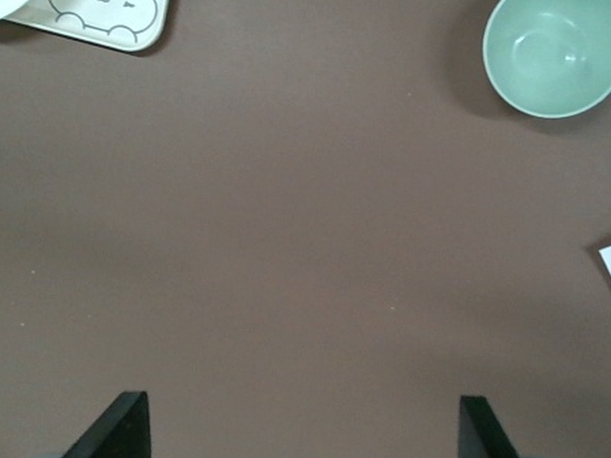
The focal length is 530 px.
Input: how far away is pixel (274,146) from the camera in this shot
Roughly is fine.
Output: Around 527 mm.
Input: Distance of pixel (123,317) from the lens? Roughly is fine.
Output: Around 585 mm.
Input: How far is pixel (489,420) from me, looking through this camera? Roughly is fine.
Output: Around 130 mm.
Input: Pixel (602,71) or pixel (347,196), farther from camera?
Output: Pixel (347,196).
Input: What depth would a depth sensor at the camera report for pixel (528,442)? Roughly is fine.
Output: Around 534 mm.
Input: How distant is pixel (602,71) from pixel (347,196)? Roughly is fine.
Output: Around 254 mm.
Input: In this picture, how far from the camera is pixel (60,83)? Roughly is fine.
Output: Around 554 mm.
